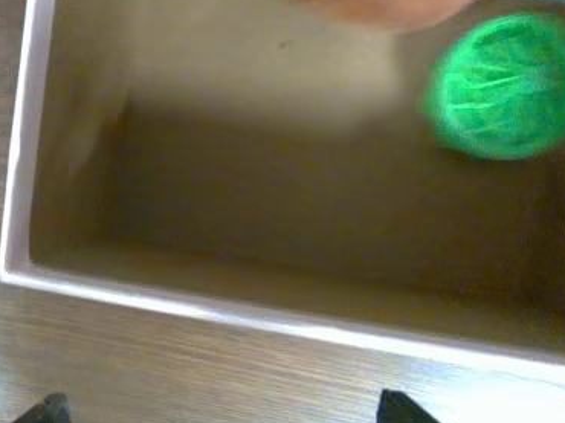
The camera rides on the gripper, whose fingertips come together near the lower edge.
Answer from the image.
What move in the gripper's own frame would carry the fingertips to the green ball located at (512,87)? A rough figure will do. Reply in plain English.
110 mm to the right, 47 mm up and 117 mm forward in the gripper frame.
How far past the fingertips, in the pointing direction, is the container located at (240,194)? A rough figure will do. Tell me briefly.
Still 131 mm.
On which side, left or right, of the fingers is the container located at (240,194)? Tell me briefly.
The answer is right.
